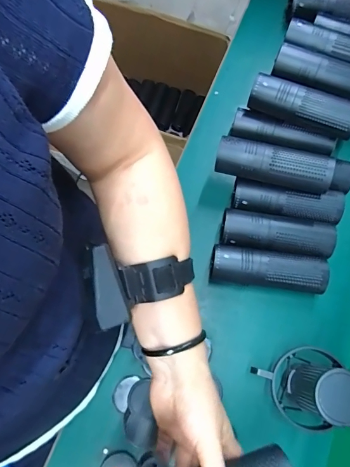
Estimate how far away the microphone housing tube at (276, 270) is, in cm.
53.5
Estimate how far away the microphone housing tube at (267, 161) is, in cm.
53.3
